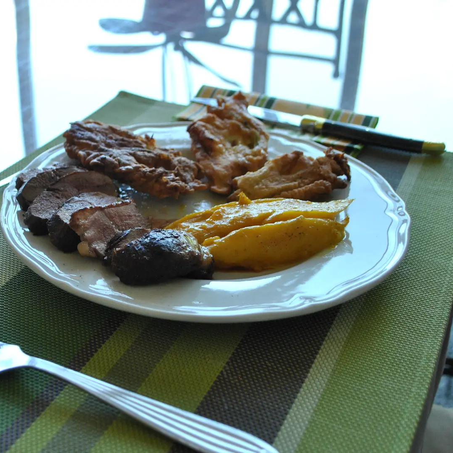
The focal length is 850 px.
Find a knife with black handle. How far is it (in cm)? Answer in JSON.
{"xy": [337, 129], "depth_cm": 70.8}
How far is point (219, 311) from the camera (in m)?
0.471
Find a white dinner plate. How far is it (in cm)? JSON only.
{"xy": [231, 287], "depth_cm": 49.0}
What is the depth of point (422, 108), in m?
0.779
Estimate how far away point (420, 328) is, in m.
0.487
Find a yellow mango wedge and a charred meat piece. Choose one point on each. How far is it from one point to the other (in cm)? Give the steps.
Yellow mango wedge: at (253, 214), depth ≈ 54.3 cm
Charred meat piece: at (131, 159), depth ≈ 62.5 cm
Offset in the image plane ≈ 8.7 cm
Depth offset = 62.5 - 54.3 = 8.2 cm
Distance = sqrt(offset in the image plane^2 + depth offset^2) = sqrt(8.7^2 + 8.2^2) = 12.0 cm
